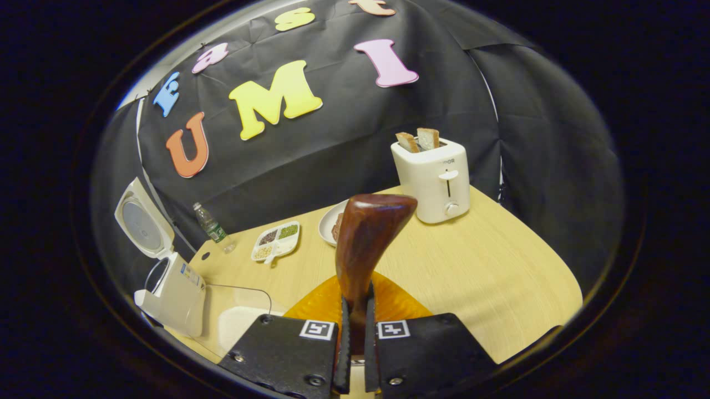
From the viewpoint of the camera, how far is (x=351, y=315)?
0.292 ft

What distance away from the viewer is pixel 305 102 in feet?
1.769

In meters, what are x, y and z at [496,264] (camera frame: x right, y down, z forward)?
(0.227, 0.113, 0.204)

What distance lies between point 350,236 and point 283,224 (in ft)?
1.716

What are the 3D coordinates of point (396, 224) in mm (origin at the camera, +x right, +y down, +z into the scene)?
(18, 11, 78)

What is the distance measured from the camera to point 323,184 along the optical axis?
66.8 cm

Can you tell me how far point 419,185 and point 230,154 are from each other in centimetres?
71.7

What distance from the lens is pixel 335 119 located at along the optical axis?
0.572 meters

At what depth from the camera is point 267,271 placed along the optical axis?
0.370 m

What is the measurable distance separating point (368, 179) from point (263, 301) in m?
0.568

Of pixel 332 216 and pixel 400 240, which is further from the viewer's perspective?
pixel 332 216

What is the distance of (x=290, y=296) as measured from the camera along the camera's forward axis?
287 mm

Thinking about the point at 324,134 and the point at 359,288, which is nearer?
the point at 359,288

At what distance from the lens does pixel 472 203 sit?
36.1 cm

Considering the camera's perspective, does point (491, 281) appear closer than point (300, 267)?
Yes

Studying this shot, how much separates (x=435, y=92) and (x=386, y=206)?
2.409 feet

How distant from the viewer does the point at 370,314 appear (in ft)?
0.264

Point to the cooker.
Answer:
(172, 293)
